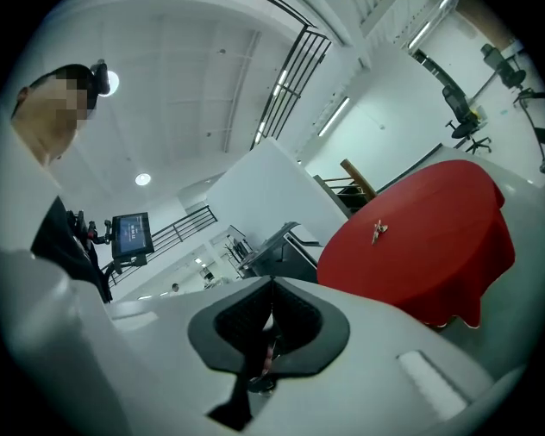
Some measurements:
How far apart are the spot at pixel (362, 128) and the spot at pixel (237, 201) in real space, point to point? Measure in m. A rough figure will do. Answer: Around 3.6 m
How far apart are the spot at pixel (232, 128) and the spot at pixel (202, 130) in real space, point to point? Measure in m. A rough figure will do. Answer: Around 1.4 m
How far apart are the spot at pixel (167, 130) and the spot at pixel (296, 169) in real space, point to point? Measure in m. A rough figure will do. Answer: Around 5.1 m
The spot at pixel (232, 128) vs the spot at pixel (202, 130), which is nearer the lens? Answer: The spot at pixel (202, 130)
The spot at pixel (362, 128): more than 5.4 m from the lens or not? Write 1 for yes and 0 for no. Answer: 0
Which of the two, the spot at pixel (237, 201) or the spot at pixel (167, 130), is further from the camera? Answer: The spot at pixel (167, 130)
